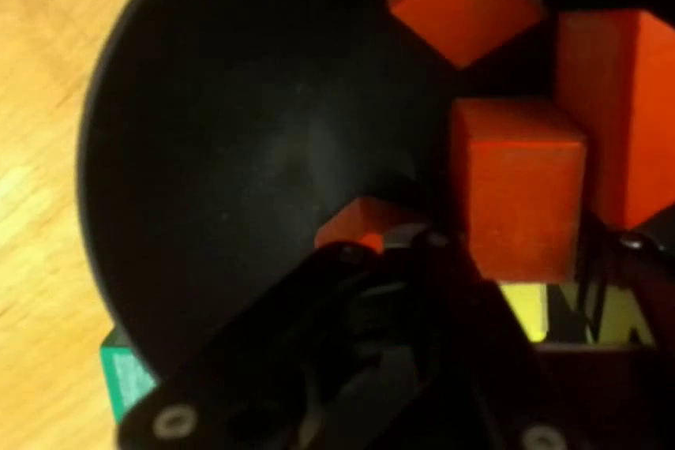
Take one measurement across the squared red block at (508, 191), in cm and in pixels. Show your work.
Real span ≈ 3.0 cm
Opposite edges: (459, 191), (583, 191)
Span in the image = 583 - 459 = 124 px
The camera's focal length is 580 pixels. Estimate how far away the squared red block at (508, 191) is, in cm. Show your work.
Distance from the camera = focal length · real span / span in the image = 580 · 3.0 / 124 = 14.0 cm
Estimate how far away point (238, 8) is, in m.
0.133
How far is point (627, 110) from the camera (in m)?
0.121
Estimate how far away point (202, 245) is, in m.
0.158
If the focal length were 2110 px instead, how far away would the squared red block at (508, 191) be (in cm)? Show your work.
Distance from the camera = focal length · real span / span in the image = 2110 · 3.0 / 124 = 51.0 cm
